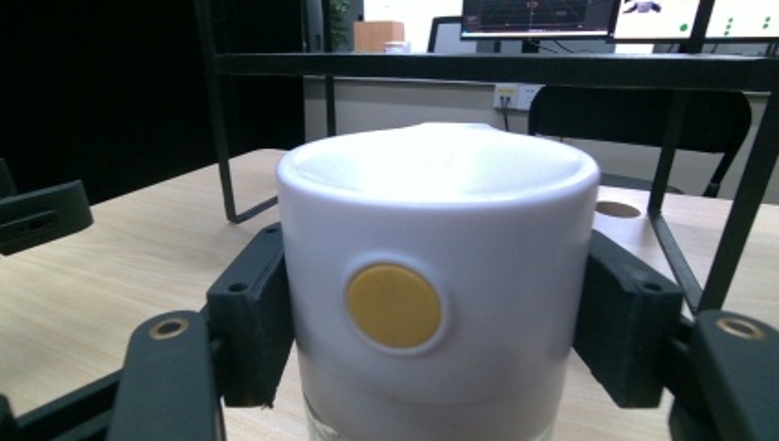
Q: Give me the width of the round yellow button, please. (Unit: millimeters) No need to be exact.
A: 15 millimetres.
Q: Give the depth of the round yellow button relative to the camera. (Unit: millimeters) No need to be exact.
A: 62 millimetres.
Q: What's the spatial distance between the round yellow button at (394, 305) and the canister at (438, 276)? (Unit: millimeters) No need to be exact.
A: 9 millimetres.
